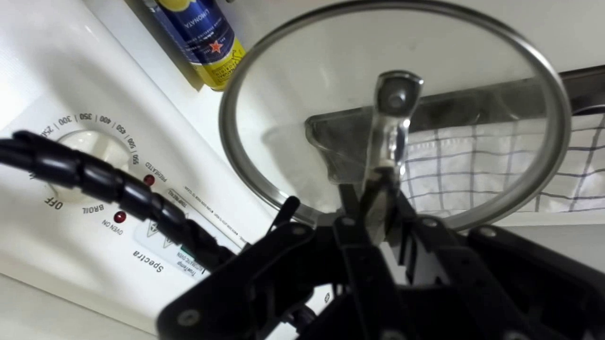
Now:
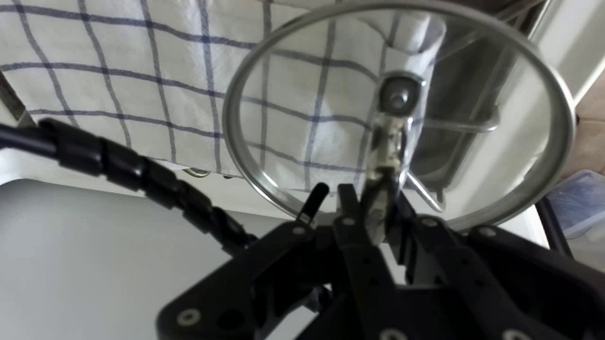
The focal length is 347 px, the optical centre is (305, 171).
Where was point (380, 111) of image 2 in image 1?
moved
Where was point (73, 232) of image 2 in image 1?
hidden
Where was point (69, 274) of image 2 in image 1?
hidden
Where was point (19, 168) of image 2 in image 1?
hidden
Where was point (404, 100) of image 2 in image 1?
moved
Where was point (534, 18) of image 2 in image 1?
out of view
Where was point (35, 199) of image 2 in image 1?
hidden
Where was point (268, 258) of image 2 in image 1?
on the gripper
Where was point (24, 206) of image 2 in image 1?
hidden
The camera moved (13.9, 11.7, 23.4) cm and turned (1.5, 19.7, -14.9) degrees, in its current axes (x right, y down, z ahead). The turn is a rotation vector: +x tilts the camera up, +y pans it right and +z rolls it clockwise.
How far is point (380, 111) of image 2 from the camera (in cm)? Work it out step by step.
In image 1: it moved, so can't triangulate
Depth by eye ≈ 13.9 cm
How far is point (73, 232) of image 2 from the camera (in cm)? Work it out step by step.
In image 1: hidden, so can't triangulate
Depth by eye ≈ 39.1 cm
